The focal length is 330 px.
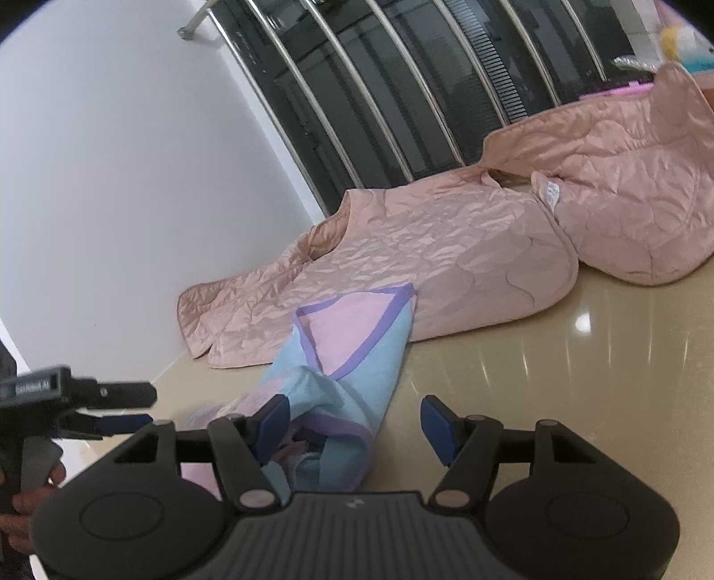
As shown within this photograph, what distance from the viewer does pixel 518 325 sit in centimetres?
22.4

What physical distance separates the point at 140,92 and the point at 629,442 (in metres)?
1.049

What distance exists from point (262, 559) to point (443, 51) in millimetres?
912

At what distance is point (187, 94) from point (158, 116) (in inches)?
5.32

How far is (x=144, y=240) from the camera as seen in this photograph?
60.3 centimetres

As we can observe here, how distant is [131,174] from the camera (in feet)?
1.882

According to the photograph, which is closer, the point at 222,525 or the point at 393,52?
the point at 222,525

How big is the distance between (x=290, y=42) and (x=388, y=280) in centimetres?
81.7

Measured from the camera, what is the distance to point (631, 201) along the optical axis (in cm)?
26.2

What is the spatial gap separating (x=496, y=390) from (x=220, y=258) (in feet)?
2.431

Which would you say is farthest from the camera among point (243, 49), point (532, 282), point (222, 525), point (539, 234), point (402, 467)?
point (243, 49)

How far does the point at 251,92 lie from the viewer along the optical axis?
2.657 feet

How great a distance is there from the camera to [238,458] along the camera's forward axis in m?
0.069

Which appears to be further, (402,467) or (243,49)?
(243,49)

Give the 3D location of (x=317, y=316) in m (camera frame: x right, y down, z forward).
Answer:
(-0.047, -0.009, 0.403)

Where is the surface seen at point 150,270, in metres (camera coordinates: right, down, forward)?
(-0.445, -0.114, 0.611)

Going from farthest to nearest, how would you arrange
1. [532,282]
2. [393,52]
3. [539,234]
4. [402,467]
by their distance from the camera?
1. [393,52]
2. [539,234]
3. [532,282]
4. [402,467]

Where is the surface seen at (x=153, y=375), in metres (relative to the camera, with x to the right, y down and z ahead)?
(-0.422, 0.109, 0.591)

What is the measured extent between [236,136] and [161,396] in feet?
2.460

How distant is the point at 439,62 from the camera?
60.6 centimetres

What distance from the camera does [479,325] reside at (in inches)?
9.38

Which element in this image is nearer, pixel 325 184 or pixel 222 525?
pixel 222 525

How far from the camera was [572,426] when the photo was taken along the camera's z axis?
5.35 inches
